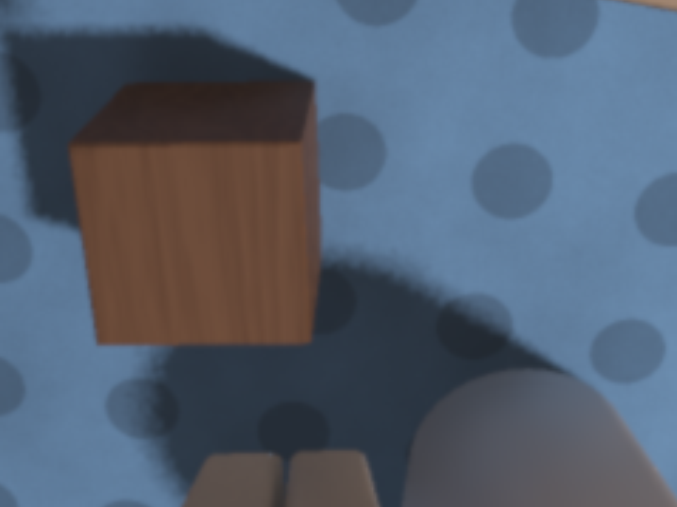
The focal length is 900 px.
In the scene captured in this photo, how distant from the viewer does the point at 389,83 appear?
0.192 m

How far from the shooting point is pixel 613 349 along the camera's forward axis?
0.219m

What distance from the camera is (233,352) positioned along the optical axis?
0.733ft

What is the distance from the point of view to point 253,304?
17.0cm

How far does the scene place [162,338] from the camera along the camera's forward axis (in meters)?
0.174

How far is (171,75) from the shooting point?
193 millimetres

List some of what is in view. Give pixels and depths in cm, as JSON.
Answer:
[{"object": "block", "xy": [202, 213], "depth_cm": 16.3}]

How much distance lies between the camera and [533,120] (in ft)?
0.638
